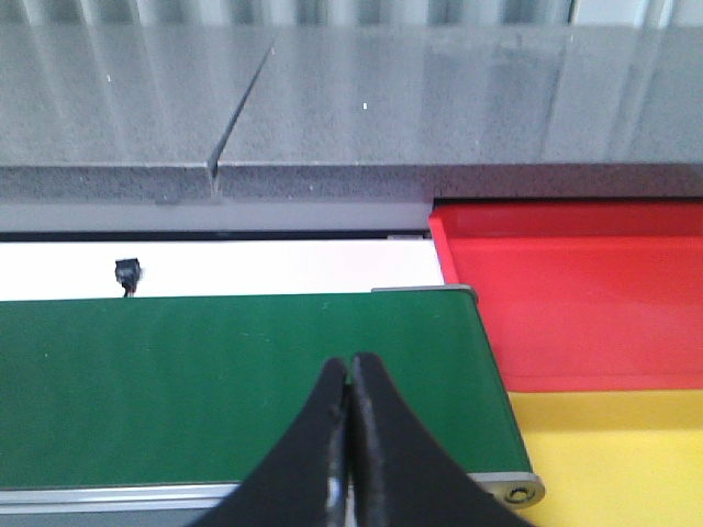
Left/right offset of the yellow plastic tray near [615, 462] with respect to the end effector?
6.8 inches right
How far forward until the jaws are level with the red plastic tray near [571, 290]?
~14.4 inches
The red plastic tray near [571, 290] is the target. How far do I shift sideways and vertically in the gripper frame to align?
8.0 inches right and 5.6 inches down
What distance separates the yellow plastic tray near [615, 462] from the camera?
~14.2 inches
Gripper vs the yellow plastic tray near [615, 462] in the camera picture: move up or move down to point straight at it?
Down
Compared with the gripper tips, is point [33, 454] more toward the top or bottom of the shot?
Bottom
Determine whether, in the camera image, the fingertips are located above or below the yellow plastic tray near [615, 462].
Above
